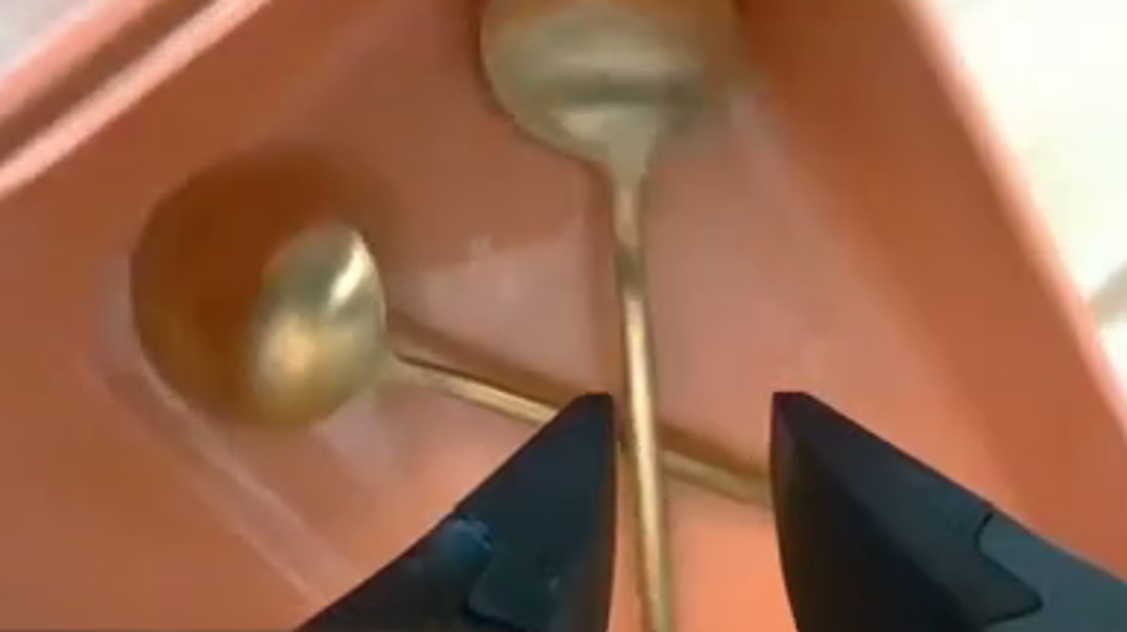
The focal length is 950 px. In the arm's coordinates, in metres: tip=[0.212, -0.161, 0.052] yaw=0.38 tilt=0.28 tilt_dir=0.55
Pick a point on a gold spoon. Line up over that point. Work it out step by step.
Gold spoon: pixel (613, 21)
Going straight down, the gripper lands at: (576, 281)
Error right in the image ≈ 0.002 m
Error up in the image ≈ 0.045 m
Image right, in the arm's axes = (cos(yaw), sin(yaw)) = (cos(0.38), sin(0.38)) = (0.929, 0.371)
Image up, in the arm's axes = (-sin(yaw), cos(yaw)) = (-0.371, 0.929)
Move = error right × image right + error up × image up = 0.002 × (0.929, 0.371) + 0.045 × (-0.371, 0.929) = (-0.015, 0.043) m
Goal = tip + move = (0.212, -0.161) + (-0.015, 0.043) = (0.197, -0.118) m
Distance to move = √((-0.015)² + 0.043²) = 0.046 m
Lined up already (within 0.02 m)? 0.046 ≥ 0.02, so no
